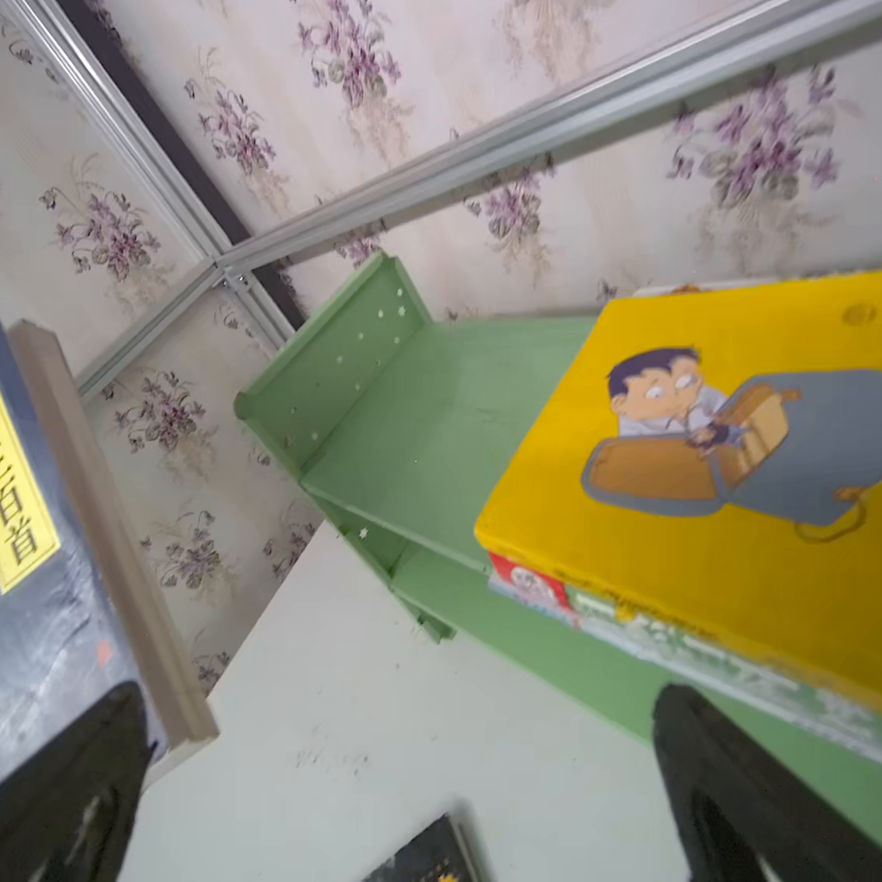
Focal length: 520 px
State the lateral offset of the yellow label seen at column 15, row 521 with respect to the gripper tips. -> Taken left-right from the claw, the yellow label seen at column 15, row 521 is located 0.154 meters to the left.
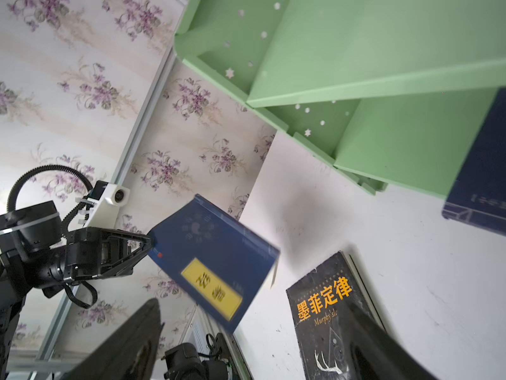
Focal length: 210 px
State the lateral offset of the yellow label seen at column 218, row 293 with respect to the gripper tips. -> Taken left-right from the claw, the yellow label seen at column 218, row 293 is located 0.039 meters to the left.
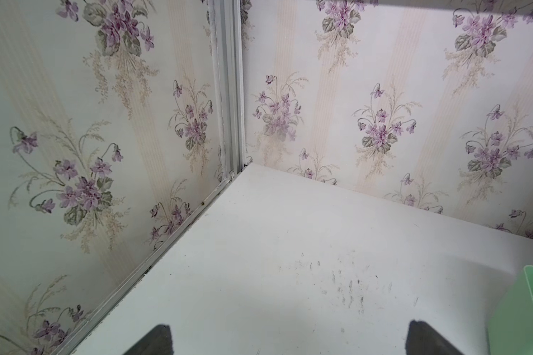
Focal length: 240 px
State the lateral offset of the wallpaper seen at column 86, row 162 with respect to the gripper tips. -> Taken left-right from the claw, the wallpaper seen at column 86, row 162 is located 0.249 meters to the left.
